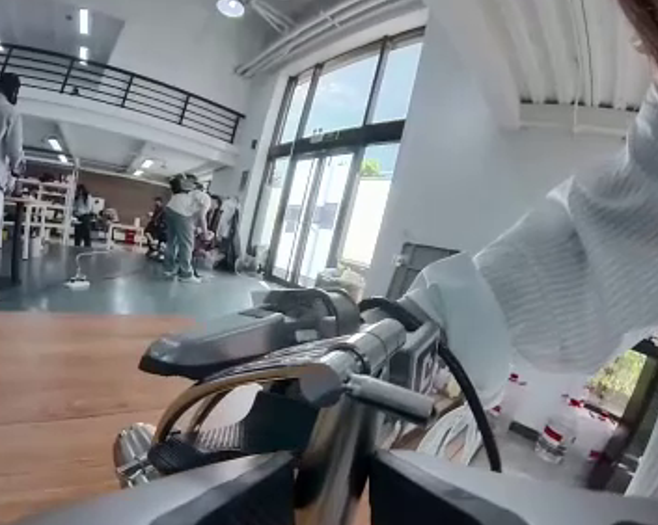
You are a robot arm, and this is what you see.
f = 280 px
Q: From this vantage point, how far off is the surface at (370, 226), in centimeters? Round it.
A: About 399 cm
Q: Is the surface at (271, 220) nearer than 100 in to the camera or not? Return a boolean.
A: False
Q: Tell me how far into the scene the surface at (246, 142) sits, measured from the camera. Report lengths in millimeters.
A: About 6141 mm
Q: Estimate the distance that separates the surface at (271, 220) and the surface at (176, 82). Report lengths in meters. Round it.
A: About 3.79 m
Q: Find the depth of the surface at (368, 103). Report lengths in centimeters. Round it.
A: About 431 cm
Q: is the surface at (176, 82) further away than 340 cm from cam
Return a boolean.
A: True
